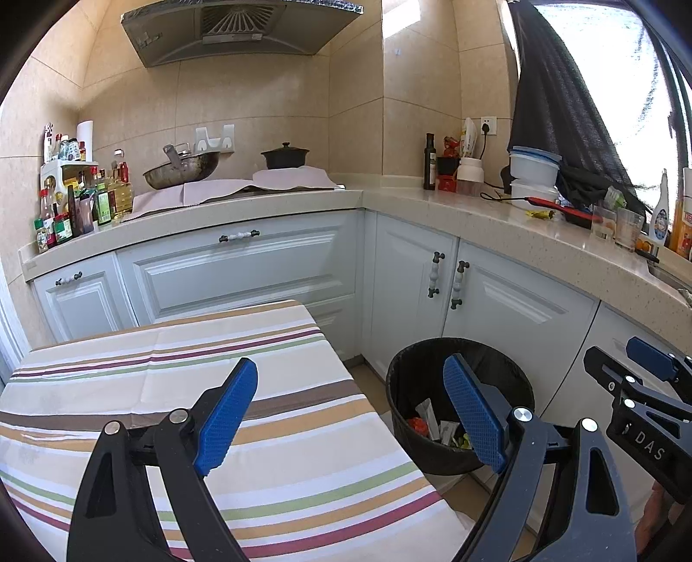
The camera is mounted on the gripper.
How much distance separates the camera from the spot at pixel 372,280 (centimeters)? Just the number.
92.6

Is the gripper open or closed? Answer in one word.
Open

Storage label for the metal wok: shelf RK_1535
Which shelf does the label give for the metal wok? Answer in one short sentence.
The label gives shelf RK_1535 for the metal wok.

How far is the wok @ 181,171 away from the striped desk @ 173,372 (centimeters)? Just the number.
70.7

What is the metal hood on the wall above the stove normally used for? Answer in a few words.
Removing cooking smoke and steam

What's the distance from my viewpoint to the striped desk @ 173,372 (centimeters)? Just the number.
31.4

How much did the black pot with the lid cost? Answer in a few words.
Can't tell from the photo

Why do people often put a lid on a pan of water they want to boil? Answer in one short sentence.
A lid keeps the heat in, so the water boils faster.

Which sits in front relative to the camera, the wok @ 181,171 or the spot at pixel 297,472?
spot at pixel 297,472

